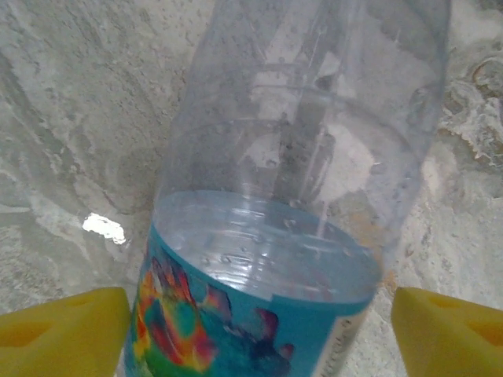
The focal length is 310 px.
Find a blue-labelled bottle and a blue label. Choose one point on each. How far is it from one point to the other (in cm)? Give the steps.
Blue-labelled bottle: pixel (302, 129), depth: about 12.3 cm
Blue label: pixel (196, 326), depth: about 6.9 cm
Difference across the image: about 6.4 cm
Depth difference = 12.3 - 6.9 = 5.4 cm
Distance = sqrt(difference across the image^2 + depth difference^2) = sqrt(6.4^2 + 5.4^2) = 8.4 cm
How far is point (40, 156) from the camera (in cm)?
11.5
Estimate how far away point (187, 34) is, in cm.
11.0
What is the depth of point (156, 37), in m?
0.109
